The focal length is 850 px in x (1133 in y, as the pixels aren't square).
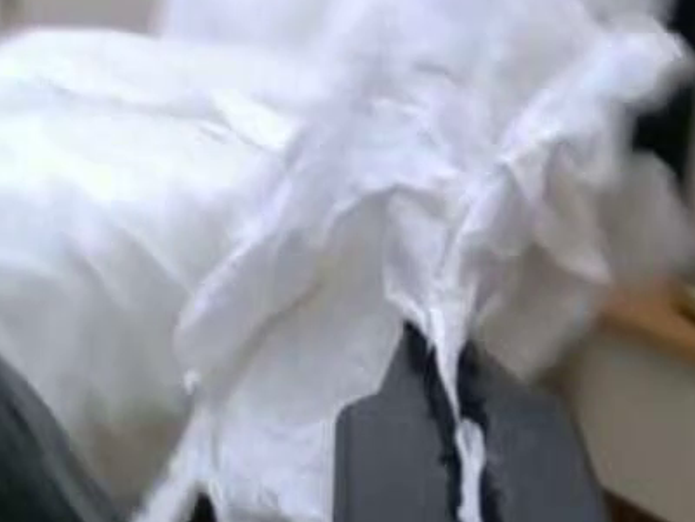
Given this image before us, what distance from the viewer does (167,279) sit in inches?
29.12

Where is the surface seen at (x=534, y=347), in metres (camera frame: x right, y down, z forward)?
(0.200, 0.070, 0.887)

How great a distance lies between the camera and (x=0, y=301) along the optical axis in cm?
65.9

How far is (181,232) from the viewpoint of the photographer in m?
0.766

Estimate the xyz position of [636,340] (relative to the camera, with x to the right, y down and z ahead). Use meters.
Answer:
(0.325, 0.067, 0.929)

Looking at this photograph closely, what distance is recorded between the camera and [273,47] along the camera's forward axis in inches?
67.85

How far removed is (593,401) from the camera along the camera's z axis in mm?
975

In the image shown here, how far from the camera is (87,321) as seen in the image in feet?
2.272

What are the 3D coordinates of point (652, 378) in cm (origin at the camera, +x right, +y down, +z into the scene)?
(33.7, 9.8, 91.1)

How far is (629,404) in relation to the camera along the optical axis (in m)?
0.937

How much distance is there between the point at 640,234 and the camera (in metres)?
1.211

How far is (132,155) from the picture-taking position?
906 mm

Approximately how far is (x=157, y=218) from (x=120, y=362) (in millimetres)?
109
